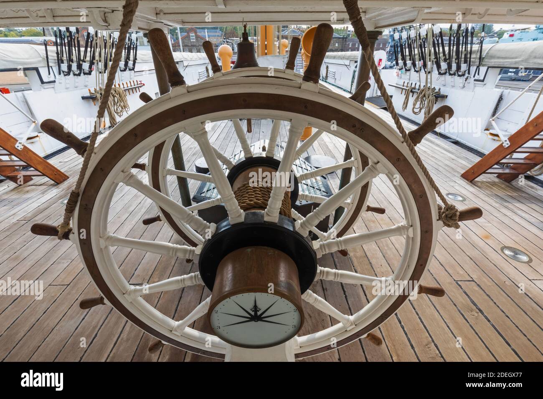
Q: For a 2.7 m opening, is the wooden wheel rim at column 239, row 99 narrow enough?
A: yes
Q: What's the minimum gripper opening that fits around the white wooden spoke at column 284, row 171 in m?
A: 0.05
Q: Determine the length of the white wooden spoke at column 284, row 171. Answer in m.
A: 0.39
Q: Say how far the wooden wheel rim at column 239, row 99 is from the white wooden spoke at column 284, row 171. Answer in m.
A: 0.30
